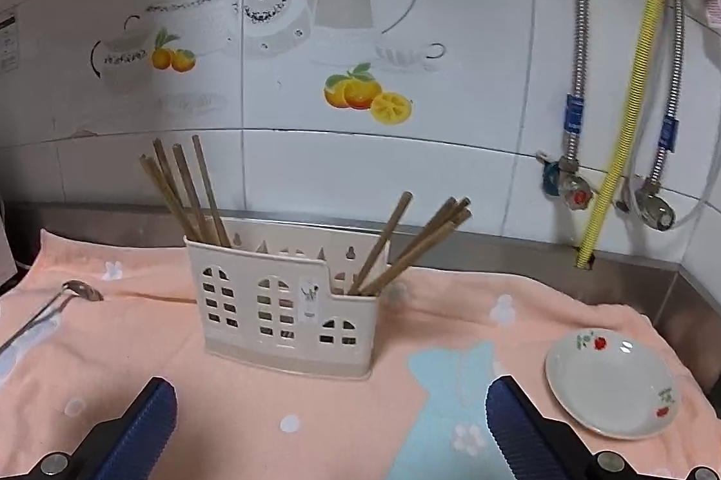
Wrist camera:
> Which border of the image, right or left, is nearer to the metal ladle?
Left
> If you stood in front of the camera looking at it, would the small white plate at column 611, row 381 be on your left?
Yes
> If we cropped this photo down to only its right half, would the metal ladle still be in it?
No
